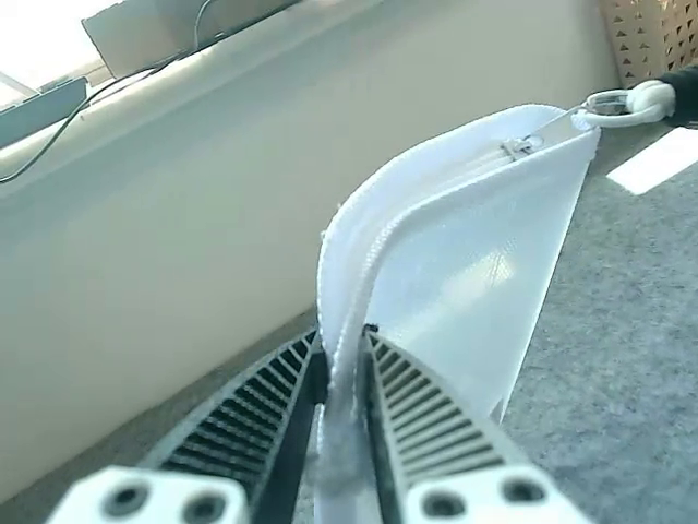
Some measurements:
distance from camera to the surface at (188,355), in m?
0.510 metres
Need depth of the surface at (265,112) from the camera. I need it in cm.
45.4 centimetres
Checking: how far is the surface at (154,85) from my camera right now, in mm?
399 millimetres
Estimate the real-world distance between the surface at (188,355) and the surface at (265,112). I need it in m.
0.256 metres
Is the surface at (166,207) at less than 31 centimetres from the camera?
No
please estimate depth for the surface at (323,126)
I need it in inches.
18.7 inches
